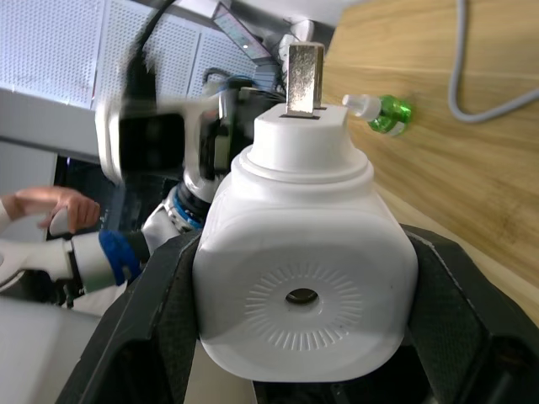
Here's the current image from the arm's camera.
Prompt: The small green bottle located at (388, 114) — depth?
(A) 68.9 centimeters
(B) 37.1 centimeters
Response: (B) 37.1 centimeters

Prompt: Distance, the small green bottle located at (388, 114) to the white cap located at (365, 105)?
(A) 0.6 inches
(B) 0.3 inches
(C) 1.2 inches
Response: (C) 1.2 inches

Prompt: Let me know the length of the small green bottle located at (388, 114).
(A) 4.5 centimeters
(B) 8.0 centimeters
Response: (B) 8.0 centimeters

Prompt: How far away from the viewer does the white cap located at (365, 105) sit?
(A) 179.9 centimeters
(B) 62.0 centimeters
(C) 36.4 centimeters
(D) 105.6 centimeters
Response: (C) 36.4 centimeters

